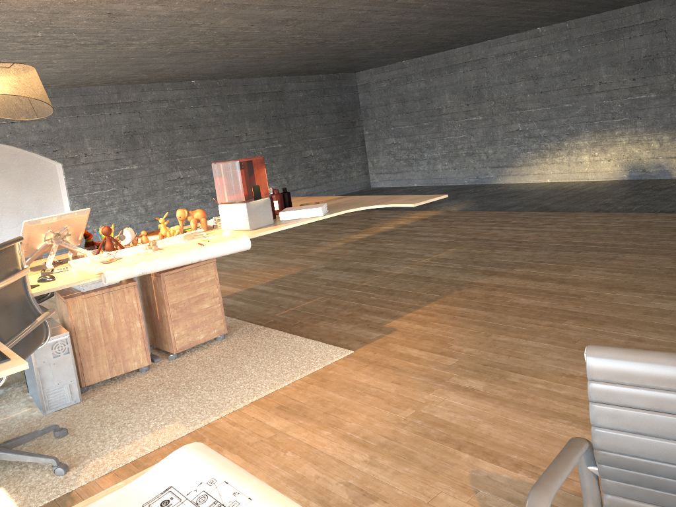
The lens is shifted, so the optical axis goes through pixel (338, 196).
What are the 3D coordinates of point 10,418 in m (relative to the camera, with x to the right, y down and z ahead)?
(-1.76, 1.19, 3.13)

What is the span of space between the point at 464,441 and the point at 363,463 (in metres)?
0.41

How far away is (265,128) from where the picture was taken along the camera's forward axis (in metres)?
11.4

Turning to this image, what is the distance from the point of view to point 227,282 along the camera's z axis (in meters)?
5.62

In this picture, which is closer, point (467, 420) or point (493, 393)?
point (467, 420)

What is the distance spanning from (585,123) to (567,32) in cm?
149

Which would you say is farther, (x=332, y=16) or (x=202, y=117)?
(x=202, y=117)

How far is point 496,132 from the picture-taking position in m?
10.6

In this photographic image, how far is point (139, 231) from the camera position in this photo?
381 inches

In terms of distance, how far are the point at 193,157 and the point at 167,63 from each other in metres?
2.70

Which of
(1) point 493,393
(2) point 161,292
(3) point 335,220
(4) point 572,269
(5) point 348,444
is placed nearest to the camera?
(5) point 348,444

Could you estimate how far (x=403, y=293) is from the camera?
4.45 metres

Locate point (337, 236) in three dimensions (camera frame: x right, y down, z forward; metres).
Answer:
(0.00, 0.49, 7.28)

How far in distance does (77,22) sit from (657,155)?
7971 millimetres

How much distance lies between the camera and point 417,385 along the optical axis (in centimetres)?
286

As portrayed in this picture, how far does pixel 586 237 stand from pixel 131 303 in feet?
13.3

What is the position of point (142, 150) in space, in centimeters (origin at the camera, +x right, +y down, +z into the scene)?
(-325, -78, 971)

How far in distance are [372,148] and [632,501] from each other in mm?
12119

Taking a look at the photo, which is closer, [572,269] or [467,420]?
[467,420]

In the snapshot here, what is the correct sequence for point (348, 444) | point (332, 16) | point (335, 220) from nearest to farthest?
point (348, 444) → point (332, 16) → point (335, 220)

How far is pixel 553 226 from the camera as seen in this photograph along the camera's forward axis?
6093 mm

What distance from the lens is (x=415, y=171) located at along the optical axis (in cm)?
1223

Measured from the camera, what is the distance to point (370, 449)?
7.74 feet
